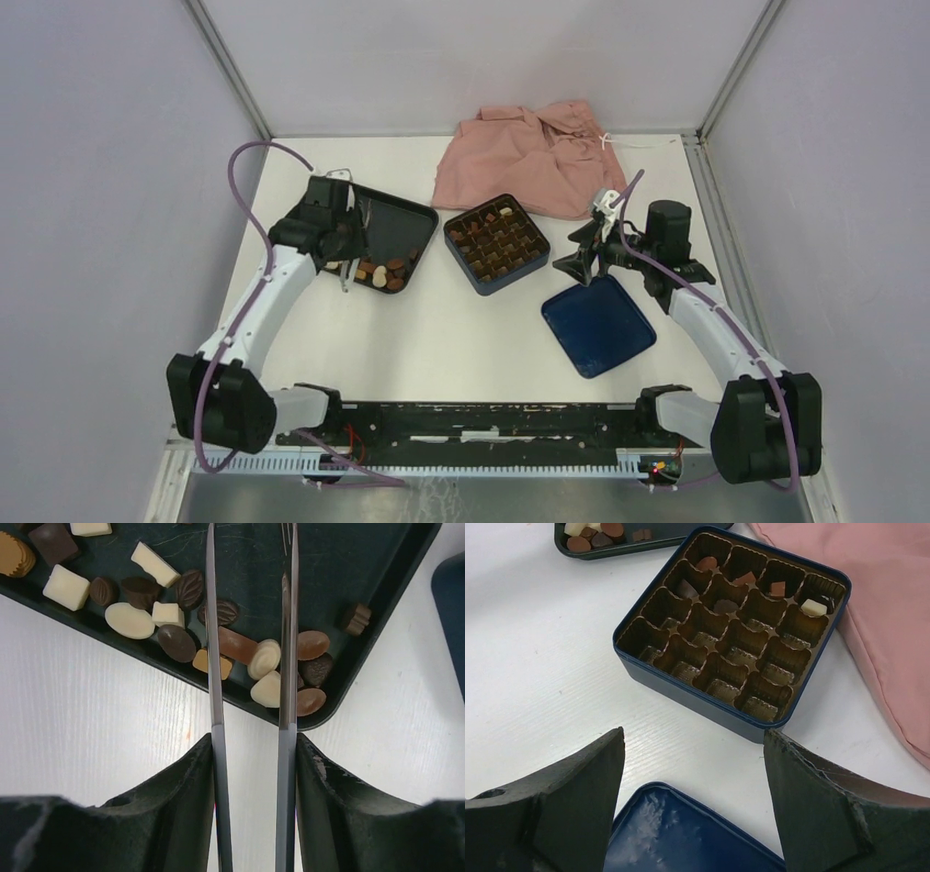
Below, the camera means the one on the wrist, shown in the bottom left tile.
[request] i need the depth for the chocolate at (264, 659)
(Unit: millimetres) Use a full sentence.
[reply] Seen from the camera, the chocolate at (264, 659) lies at a depth of 270 millimetres.
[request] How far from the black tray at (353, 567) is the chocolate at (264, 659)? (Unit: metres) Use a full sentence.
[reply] Going straight from the chocolate at (264, 659) to the black tray at (353, 567) covers 0.113 metres.
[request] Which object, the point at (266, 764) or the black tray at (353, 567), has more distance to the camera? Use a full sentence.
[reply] Between the point at (266, 764) and the black tray at (353, 567), the greater distance from the camera belongs to the point at (266, 764).
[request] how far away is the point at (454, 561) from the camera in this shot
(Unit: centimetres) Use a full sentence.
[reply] Measured from the camera, the point at (454, 561) is 24.4 centimetres away.
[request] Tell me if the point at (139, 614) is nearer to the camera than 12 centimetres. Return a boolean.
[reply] False
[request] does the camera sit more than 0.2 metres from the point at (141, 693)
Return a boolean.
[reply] True
